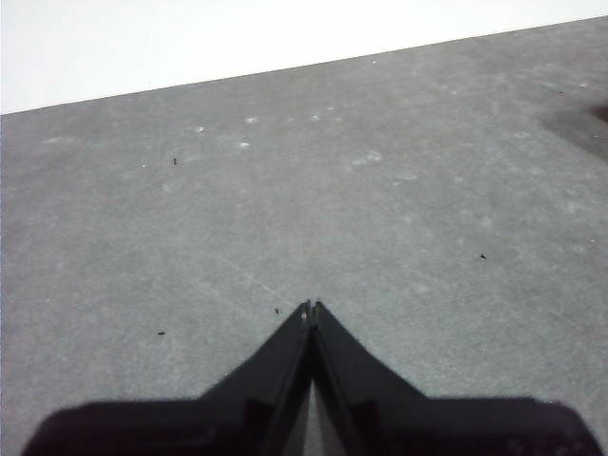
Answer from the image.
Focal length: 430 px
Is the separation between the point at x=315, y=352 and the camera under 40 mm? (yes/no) No
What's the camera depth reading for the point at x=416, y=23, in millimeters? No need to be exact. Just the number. 702
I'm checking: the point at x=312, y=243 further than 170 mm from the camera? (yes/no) Yes
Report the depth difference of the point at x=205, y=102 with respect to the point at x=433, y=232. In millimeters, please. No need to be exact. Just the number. 276
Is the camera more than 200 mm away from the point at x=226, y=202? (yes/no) Yes
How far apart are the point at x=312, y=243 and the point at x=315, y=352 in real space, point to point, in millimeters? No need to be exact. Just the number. 218
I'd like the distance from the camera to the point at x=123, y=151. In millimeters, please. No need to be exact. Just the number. 488
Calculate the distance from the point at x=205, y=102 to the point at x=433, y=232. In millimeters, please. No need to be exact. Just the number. 405
